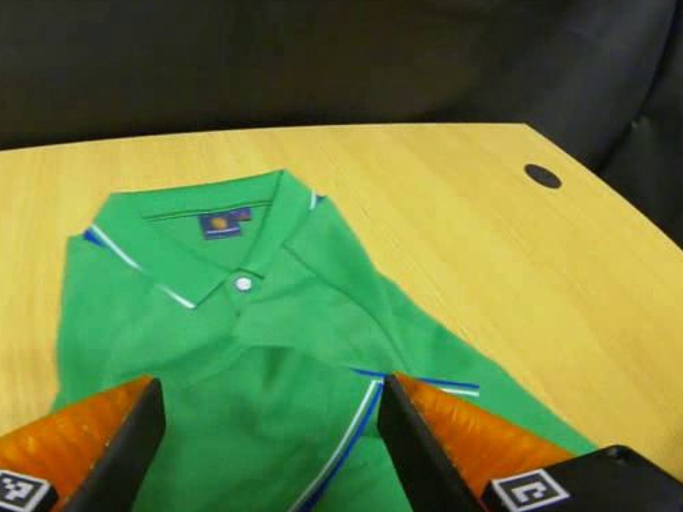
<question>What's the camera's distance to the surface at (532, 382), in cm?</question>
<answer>23.7</answer>
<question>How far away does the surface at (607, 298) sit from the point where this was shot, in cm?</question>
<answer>30.9</answer>
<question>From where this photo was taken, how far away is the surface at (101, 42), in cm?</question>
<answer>28.1</answer>
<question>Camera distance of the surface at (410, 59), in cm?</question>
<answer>44.3</answer>
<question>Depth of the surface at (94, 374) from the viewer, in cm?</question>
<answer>19.3</answer>
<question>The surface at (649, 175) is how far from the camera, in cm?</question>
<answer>70.6</answer>
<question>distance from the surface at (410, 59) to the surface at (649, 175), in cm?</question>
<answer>61.7</answer>
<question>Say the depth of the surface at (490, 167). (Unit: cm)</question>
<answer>44.3</answer>
